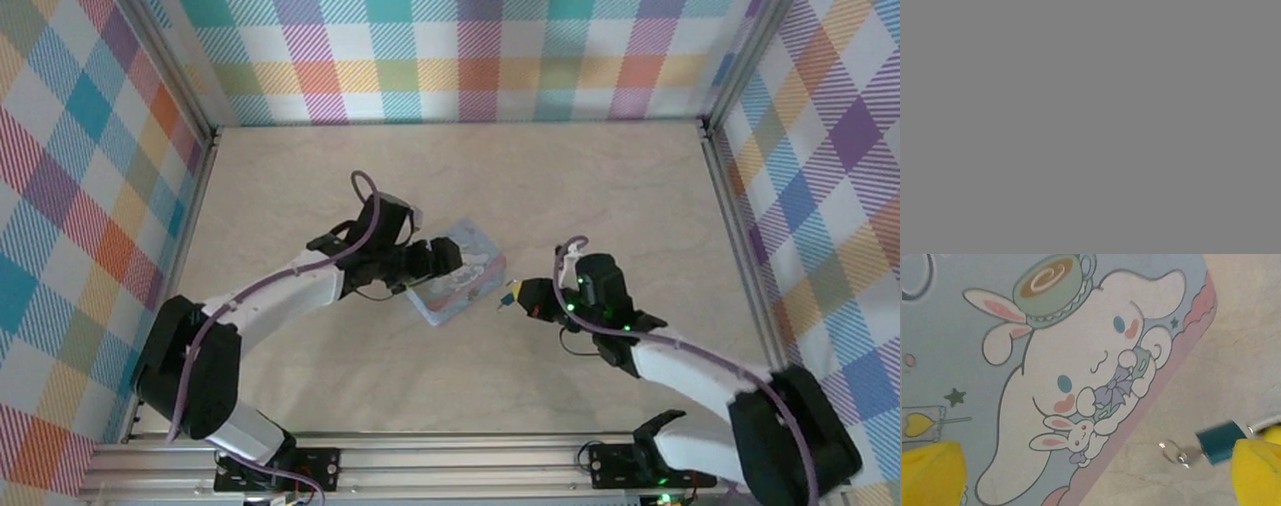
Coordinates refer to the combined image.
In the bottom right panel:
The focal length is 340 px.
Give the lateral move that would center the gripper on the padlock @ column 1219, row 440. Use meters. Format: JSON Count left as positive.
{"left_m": -0.070}
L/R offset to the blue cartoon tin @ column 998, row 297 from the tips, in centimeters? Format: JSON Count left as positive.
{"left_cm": 3.2}
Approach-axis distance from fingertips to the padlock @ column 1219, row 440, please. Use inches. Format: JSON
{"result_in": 2.9}
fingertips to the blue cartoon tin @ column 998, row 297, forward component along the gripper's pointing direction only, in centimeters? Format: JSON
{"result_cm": 3.4}
